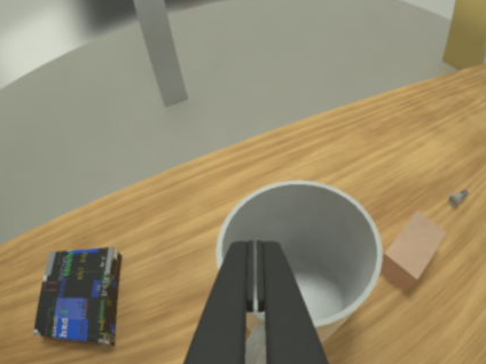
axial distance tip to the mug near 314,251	3.8in.
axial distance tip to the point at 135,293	3.2in.
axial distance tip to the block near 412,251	2.9in.
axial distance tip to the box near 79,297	2.3in.
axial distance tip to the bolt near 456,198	5.1in.
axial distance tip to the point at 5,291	2.6in.
